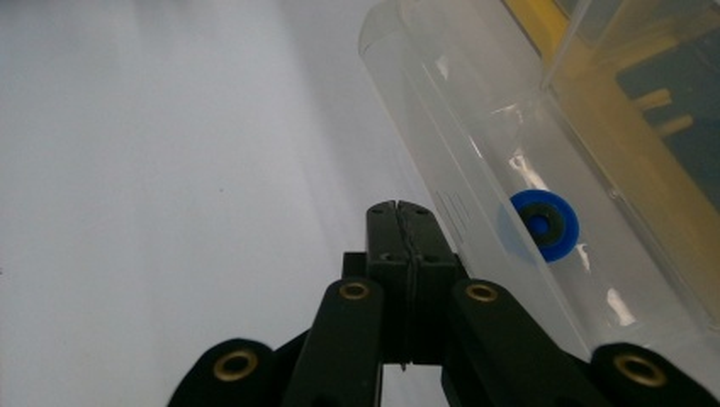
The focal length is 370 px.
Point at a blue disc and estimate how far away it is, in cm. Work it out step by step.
Position in the image: (545, 212)
Edge pixels: (533, 190), (568, 252)
Apparent size = √((568 - 533)² + (252 - 190)²) = 71 px
Actual size ≈ 3.0 cm
Distance from the camera = focal length × actual size / apparent size = 370 × 3.0 / 71 = 15.6 cm
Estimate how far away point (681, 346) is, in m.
0.150
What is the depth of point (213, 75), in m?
0.225
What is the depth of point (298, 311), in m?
0.172
